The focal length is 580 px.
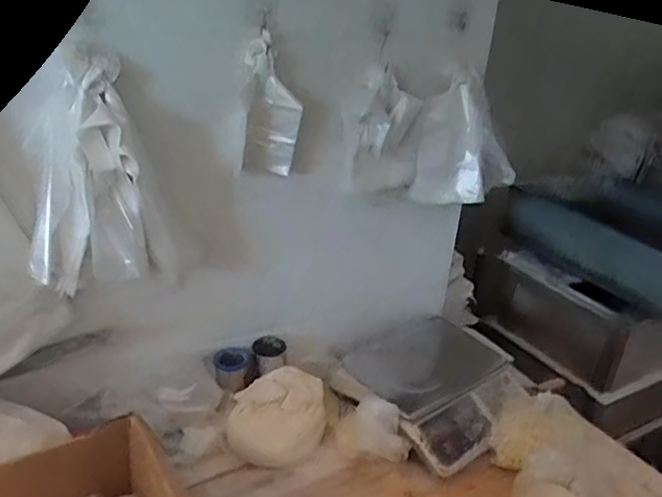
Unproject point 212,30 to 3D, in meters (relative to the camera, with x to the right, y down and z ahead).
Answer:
(-0.195, -0.359, 0.960)

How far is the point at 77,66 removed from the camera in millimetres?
832

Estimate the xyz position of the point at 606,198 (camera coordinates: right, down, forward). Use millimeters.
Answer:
(1032, -186, 2186)

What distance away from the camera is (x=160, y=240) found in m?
0.898

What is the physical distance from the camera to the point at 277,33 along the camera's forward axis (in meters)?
0.949

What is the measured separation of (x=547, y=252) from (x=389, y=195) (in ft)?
2.467

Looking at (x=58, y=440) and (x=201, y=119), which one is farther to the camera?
(x=201, y=119)

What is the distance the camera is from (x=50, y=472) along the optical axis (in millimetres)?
844

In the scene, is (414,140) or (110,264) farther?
(414,140)

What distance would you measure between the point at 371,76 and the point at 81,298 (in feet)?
2.140

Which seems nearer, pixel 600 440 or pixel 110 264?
pixel 110 264

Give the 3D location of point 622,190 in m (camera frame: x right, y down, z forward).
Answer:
(1.089, -0.216, 2.174)

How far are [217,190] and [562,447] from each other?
78.9 centimetres

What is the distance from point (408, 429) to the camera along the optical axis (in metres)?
1.101

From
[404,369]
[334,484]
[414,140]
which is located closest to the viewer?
[334,484]

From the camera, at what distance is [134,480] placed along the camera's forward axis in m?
0.887

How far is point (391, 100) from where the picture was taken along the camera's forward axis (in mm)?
1100

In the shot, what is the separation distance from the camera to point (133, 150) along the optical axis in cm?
83.2

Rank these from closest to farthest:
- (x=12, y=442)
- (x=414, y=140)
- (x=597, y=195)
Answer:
1. (x=12, y=442)
2. (x=414, y=140)
3. (x=597, y=195)

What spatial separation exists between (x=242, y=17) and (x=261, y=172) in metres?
0.261

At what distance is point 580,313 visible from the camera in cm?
159.5

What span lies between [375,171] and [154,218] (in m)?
0.487

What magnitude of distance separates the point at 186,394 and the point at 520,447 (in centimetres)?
64.3
